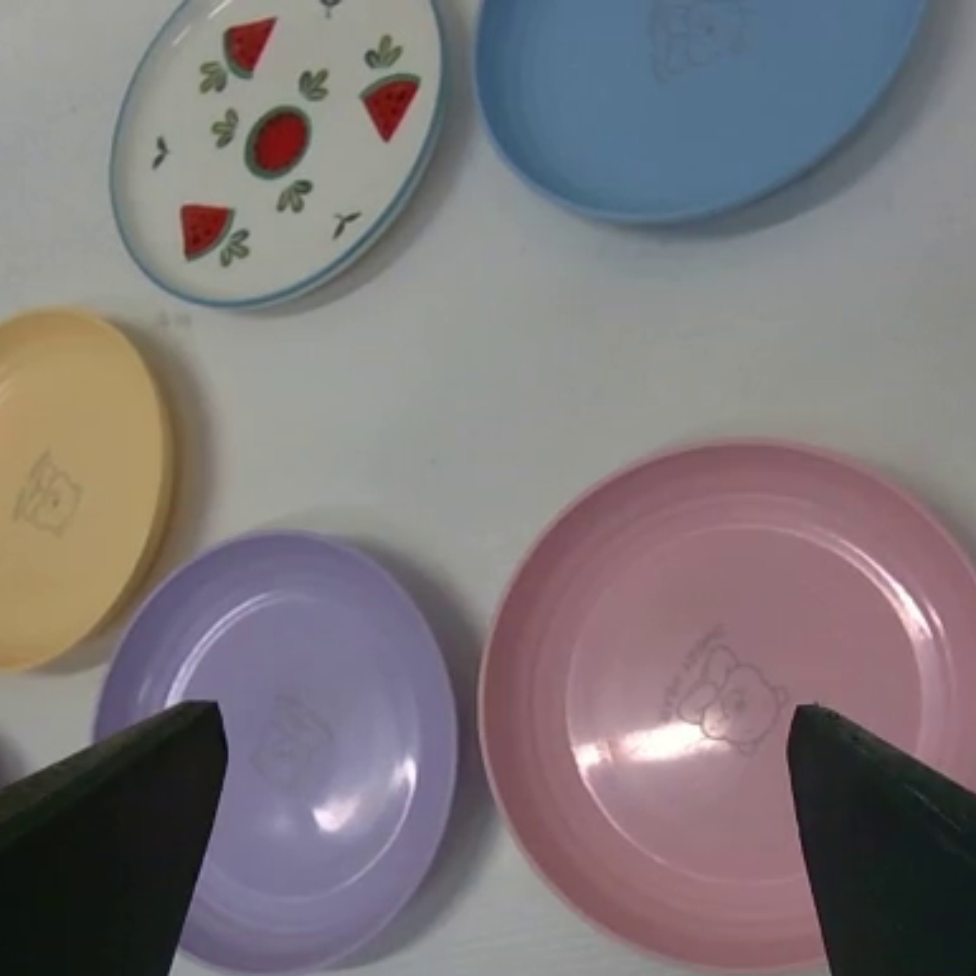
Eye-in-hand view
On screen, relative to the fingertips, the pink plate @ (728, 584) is higher.
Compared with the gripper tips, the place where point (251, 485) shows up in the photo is higher.
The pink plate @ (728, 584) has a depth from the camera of 39.9 cm.
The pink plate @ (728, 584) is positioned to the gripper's right.
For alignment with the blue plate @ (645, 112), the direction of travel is right.
